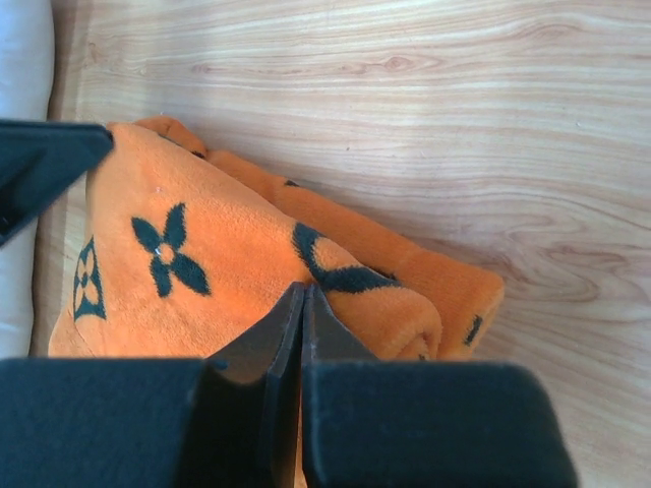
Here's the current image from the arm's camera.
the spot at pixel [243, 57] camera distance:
9.7 inches.
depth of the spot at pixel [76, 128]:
8.8 inches.
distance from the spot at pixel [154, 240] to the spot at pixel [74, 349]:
4.5 inches.
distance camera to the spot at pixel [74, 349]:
9.8 inches.
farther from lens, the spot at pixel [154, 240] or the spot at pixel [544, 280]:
The spot at pixel [154, 240].
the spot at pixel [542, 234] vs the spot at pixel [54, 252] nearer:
The spot at pixel [542, 234].
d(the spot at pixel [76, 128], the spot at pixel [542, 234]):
9.6 inches.
